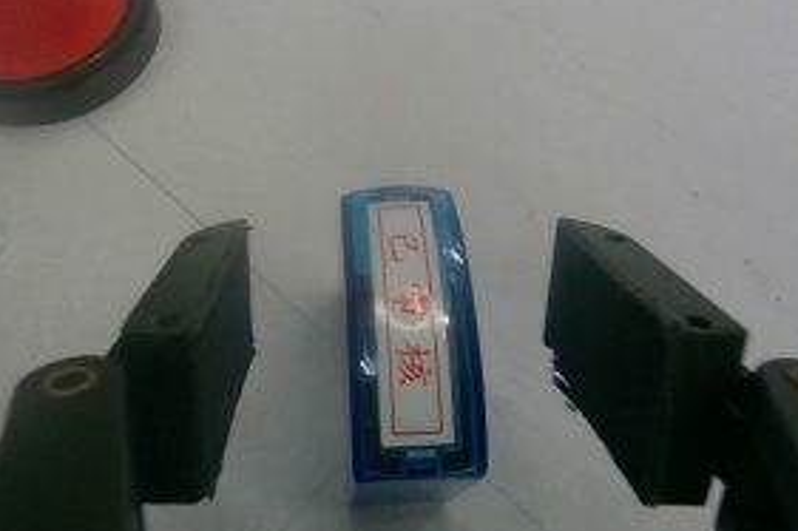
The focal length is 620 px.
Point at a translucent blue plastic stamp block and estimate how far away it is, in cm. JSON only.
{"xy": [418, 444], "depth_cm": 8.7}
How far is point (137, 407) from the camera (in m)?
0.069
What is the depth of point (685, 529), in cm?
12.9
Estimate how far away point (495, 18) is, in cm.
19.1
